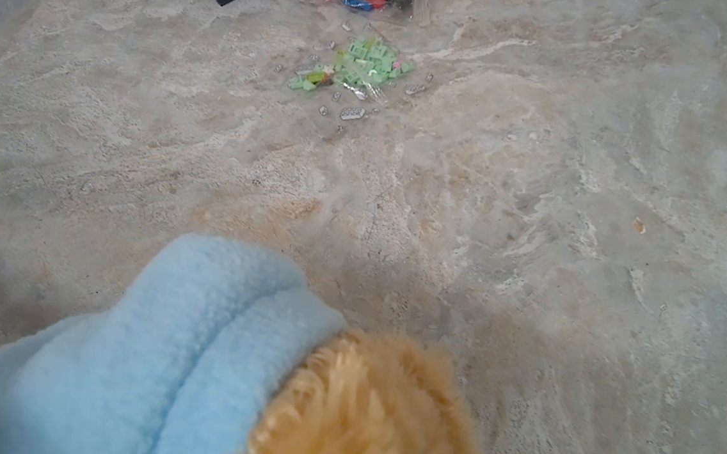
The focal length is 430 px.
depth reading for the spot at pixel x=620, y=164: 0.32 meters
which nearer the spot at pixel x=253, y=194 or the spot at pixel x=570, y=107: the spot at pixel x=253, y=194
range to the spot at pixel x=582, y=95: 0.36 meters
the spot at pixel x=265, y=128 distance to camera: 0.33 meters
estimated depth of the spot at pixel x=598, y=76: 0.37 meters
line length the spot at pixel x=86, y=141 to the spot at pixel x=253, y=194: 0.14 meters
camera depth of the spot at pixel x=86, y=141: 0.33 meters
